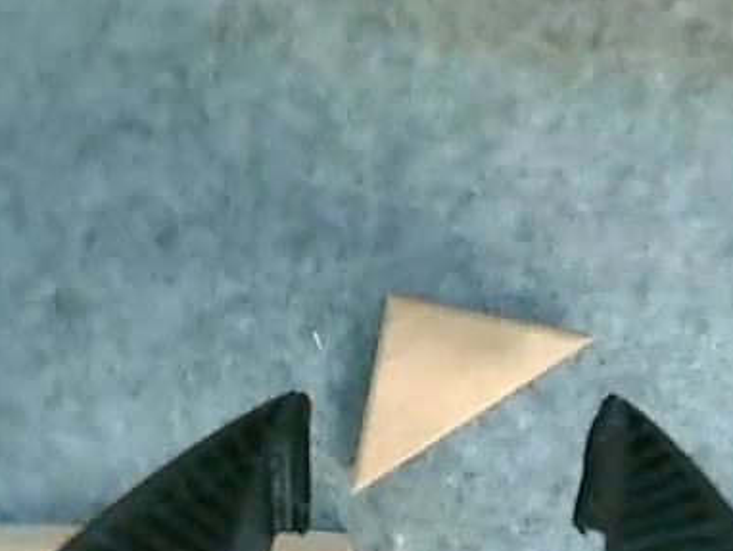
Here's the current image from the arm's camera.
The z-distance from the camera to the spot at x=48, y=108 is fifteen centimetres.
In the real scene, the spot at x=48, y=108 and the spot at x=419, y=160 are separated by seven centimetres, point to point.
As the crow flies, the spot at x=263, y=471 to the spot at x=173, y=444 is five centimetres.
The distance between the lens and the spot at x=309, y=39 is fifteen centimetres.
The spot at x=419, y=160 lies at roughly fifteen centimetres from the camera.
